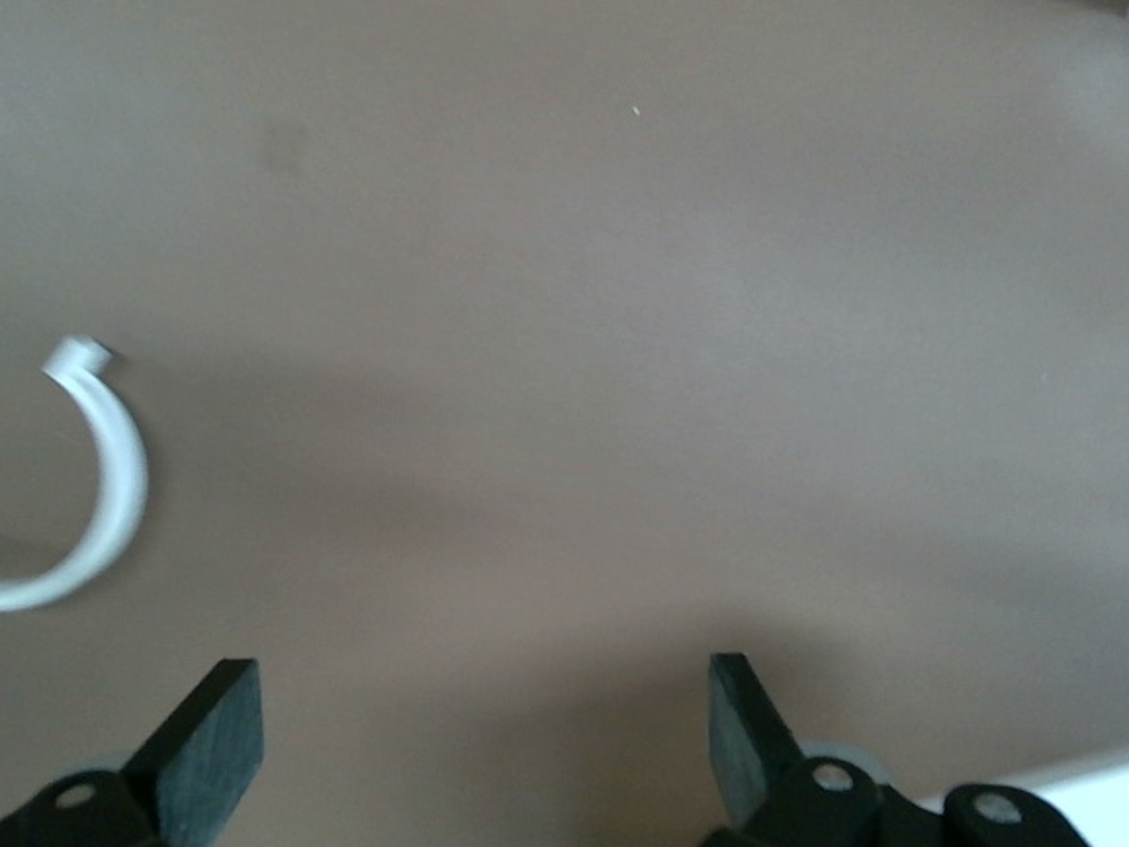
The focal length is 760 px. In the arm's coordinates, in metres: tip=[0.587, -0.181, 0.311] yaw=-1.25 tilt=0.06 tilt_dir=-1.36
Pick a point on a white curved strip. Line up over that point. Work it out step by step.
White curved strip: at (81, 356)
Where the gripper would land: (490, 437)
Offset right in the picture ≈ -0.244 m
Offset up in the picture ≈ 0.058 m
Picture right, in the arm's axes = (cos(yaw), sin(yaw)) = (cos(-1.25), sin(-1.25)) = (0.315, -0.949)
Picture up, in the arm's axes = (-sin(yaw), cos(yaw)) = (0.949, 0.315)
Move = offset right * picture right + offset up * picture up = -0.244 * (0.315, -0.949) + 0.058 * (0.949, 0.315) = (-0.022, 0.250) m
New position = tip + move = (0.587, -0.181) + (-0.022, 0.250) = (0.565, 0.069) m
Length of the move = sqrt((-0.022)^2 + 0.250^2) = 0.251 m
Lined up before the move (within 0.02 m)? 0.251 >= 0.02, so no
